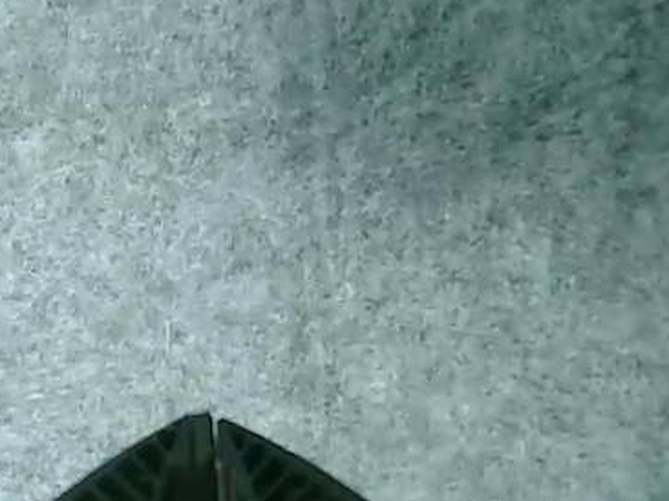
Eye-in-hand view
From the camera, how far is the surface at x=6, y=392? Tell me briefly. I'd say 192 millimetres.
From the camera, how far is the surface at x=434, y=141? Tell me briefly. I'd say 176 millimetres.
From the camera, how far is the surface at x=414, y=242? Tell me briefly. I'd say 181 millimetres.
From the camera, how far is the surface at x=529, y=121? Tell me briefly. I'd say 175 millimetres.
